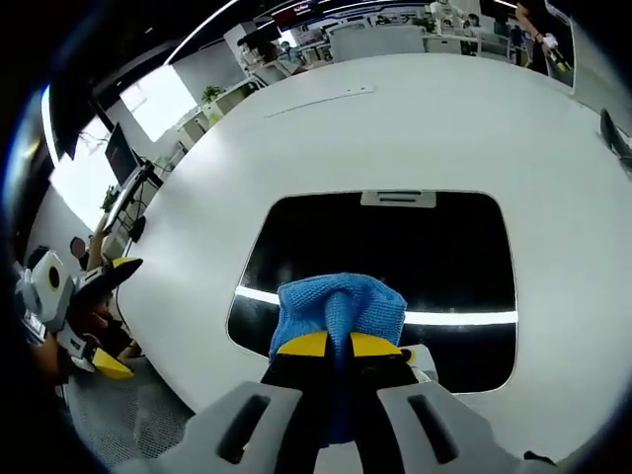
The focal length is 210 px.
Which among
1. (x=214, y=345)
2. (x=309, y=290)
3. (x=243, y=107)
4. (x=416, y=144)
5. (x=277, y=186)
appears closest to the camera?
(x=309, y=290)

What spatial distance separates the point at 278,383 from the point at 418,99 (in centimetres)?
42.1

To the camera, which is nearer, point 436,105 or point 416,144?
point 416,144

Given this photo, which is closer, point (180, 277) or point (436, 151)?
point (436, 151)

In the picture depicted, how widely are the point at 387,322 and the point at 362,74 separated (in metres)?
0.656

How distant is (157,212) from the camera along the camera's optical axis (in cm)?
42.2

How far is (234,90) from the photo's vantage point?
301.7 cm

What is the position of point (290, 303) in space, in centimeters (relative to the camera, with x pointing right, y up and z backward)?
(-2.0, -3.6, -11.2)

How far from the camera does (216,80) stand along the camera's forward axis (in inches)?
123.89

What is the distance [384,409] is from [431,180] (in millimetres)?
192

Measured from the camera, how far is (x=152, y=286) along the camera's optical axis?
25.2 cm

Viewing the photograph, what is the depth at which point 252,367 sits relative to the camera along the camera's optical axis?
14.0 cm

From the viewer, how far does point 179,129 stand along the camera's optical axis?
336.0 cm

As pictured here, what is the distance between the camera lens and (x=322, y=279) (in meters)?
0.114

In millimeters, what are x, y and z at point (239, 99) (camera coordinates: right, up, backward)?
(-1759, 2829, -3178)

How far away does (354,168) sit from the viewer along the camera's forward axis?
0.224 metres

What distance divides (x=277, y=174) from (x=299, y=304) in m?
0.211

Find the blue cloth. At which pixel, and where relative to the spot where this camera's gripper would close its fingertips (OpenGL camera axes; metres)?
[339, 306], offset (-0.005, 0.020, 0.021)
